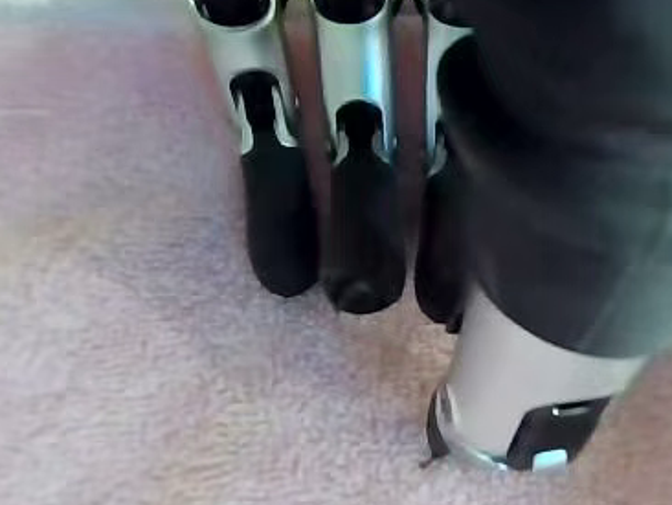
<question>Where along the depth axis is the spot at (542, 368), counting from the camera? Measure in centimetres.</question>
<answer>7.9cm.</answer>
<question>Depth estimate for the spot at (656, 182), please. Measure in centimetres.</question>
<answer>5.8cm.</answer>
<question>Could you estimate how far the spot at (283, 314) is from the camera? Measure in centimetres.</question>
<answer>10.8cm.</answer>
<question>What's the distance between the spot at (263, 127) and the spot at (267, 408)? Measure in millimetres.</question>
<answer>64mm.</answer>
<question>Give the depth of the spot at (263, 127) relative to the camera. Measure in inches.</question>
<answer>5.4in.</answer>
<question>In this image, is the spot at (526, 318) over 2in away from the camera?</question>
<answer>Yes.</answer>
